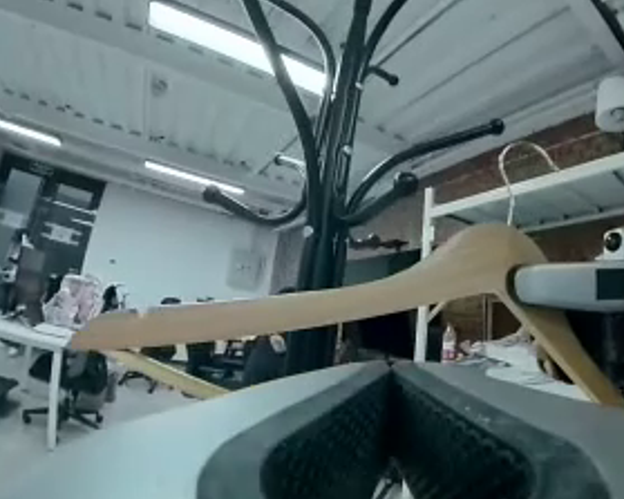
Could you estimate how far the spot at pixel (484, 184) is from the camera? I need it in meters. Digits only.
2.2

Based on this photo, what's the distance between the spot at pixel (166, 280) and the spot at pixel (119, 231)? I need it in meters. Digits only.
1.0

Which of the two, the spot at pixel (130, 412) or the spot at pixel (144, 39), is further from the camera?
spot at pixel (130, 412)

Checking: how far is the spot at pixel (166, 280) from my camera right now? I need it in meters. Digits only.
5.1

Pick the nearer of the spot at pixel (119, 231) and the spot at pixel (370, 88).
spot at pixel (370, 88)

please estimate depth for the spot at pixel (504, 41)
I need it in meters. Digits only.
1.6

